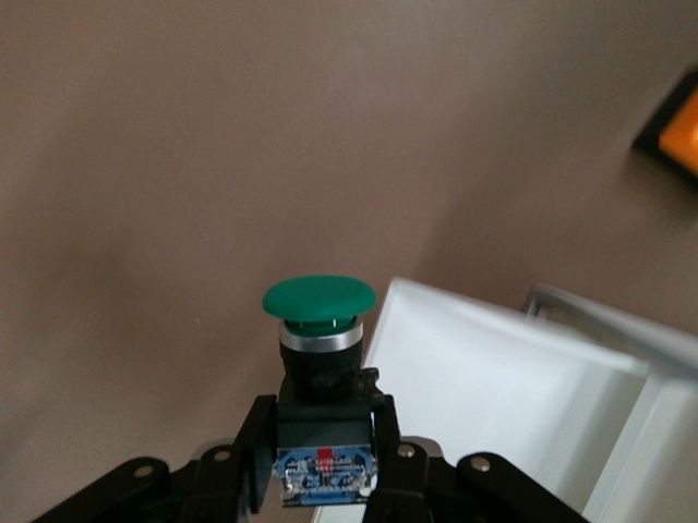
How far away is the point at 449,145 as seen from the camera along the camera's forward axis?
13.48 inches

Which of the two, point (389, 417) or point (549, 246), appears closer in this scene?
point (389, 417)

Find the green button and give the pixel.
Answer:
(319, 319)

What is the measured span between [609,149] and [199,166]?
337 mm

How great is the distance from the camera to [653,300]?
370mm

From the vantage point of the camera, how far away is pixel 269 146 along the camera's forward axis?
342 mm

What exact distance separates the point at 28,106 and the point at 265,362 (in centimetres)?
28.5

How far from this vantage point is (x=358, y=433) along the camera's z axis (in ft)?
0.47

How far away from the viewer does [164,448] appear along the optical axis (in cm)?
39.8

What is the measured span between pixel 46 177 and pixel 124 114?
0.282ft

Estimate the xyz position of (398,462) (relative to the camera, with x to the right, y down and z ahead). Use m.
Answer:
(0.012, 0.053, 0.111)

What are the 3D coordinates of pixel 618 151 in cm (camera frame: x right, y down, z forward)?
(21.9, -9.1, 34.3)

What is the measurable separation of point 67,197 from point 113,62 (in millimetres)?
117

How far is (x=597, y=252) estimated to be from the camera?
1.184 feet

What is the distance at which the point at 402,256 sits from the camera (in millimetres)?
361

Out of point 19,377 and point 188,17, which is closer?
point 188,17

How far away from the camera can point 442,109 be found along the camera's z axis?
337mm

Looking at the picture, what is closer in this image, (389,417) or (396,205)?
(389,417)
